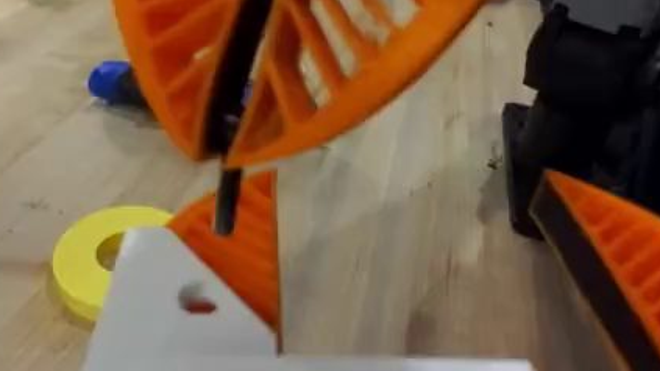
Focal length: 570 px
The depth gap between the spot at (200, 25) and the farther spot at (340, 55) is 51.7 cm.
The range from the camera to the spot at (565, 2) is 40.2 cm.
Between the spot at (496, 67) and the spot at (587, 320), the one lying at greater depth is the spot at (496, 67).
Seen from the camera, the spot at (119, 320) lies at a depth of 10.5 cm.
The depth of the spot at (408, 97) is 59.4 cm.
